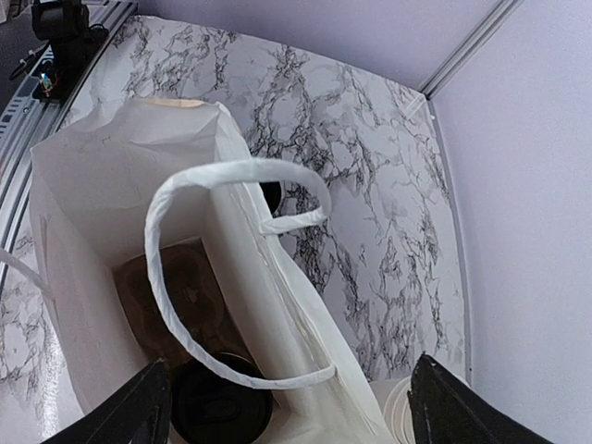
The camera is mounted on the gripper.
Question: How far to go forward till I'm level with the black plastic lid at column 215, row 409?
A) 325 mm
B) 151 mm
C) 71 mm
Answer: C)

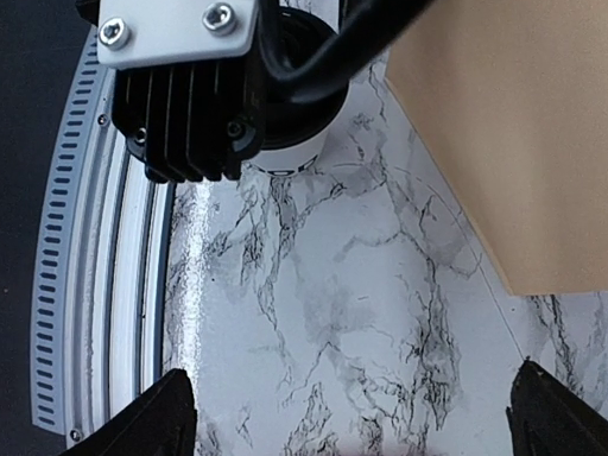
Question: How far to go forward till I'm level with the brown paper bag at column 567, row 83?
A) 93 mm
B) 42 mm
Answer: A)

